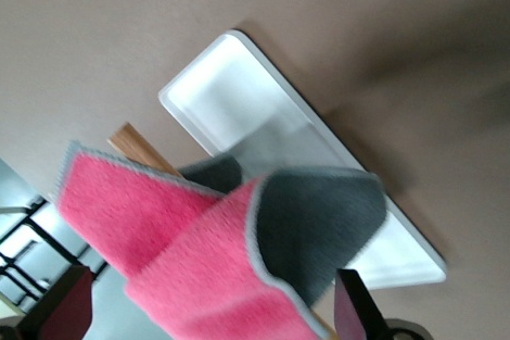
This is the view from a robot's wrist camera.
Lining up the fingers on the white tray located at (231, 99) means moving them 0.1 inches to the right and 2.5 inches up.
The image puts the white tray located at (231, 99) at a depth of 11.9 inches.
